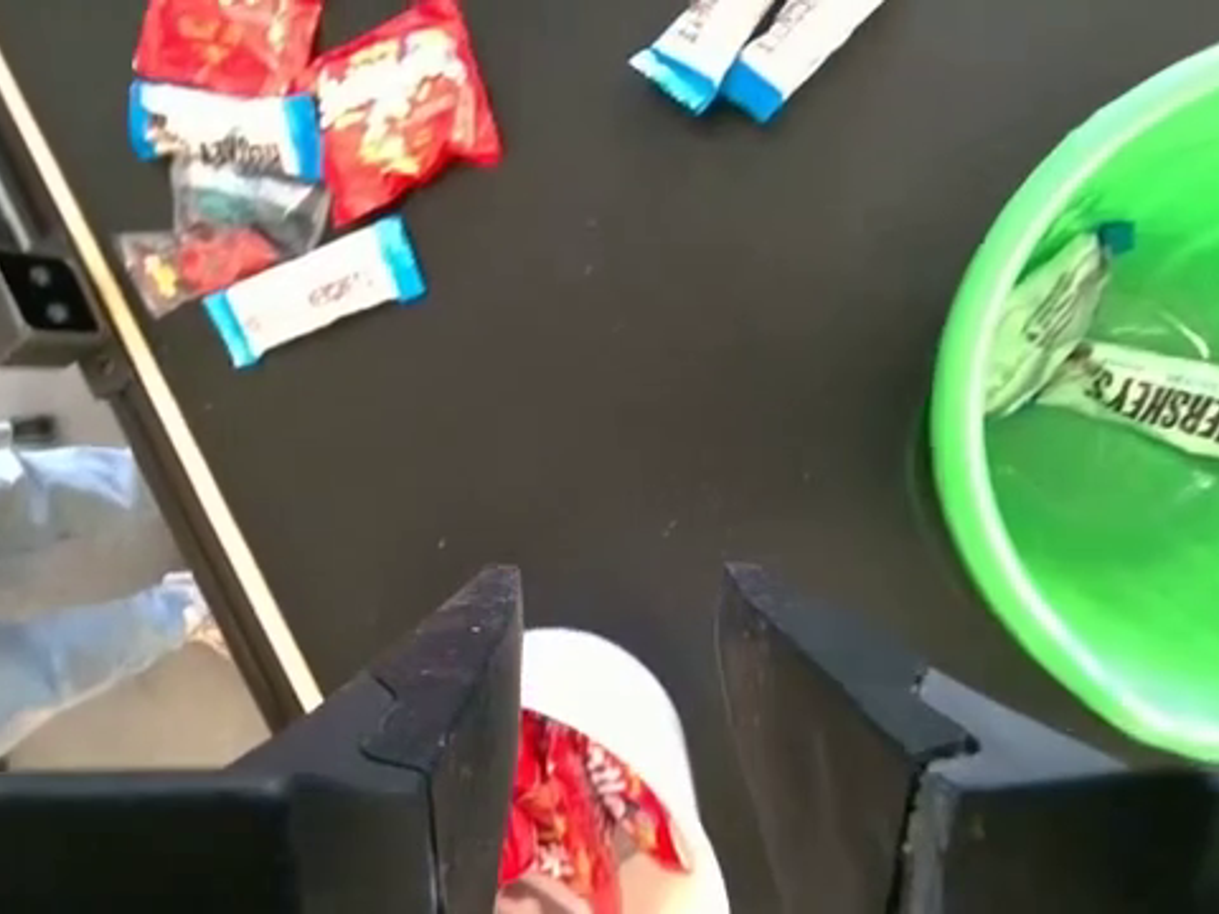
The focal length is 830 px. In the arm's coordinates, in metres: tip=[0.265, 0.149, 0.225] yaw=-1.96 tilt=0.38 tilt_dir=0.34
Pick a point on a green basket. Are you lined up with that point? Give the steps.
Green basket: at (1156, 562)
Going straight down, the gripper lands at: (728, 460)
Offset right in the image ≈ 0.148 m
Offset up in the image ≈ -0.031 m
Image right, in the arm's axes = (cos(yaw), sin(yaw)) = (cos(-1.96), sin(-1.96)) = (-0.379, -0.925)
Image up, in the arm's axes = (-sin(yaw), cos(yaw)) = (0.925, -0.379)
Move = offset right * image right + offset up * image up = 0.148 * (-0.379, -0.925) + (-0.031) * (0.925, -0.379) = (-0.085, -0.125) m
New position = tip + move = (0.265, 0.149) + (-0.085, -0.125) = (0.180, 0.024) m
Distance to move = sqrt((-0.085)^2 + (-0.125)^2) = 0.151 m
Lined up (within 0.02 m)? 0.151 >= 0.02, so no
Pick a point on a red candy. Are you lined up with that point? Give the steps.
Red candy: at (405, 115)
Going straight down, the gripper lands at: (728, 460)
Offset right in the image ≈ -0.131 m
Offset up in the image ≈ 0.140 m
Image right, in the arm's axes = (cos(yaw), sin(yaw)) = (cos(-1.96), sin(-1.96)) = (-0.379, -0.925)
Image up, in the arm's axes = (-sin(yaw), cos(yaw)) = (0.925, -0.379)
Move = offset right * image right + offset up * image up = -0.131 * (-0.379, -0.925) + 0.140 * (0.925, -0.379) = (0.179, 0.068) m
New position = tip + move = (0.265, 0.149) + (0.179, 0.068) = (0.444, 0.217) m
Distance to move = sqrt(0.179^2 + 0.068^2) = 0.191 m
Lined up (within 0.02 m)? 0.191 >= 0.02, so no
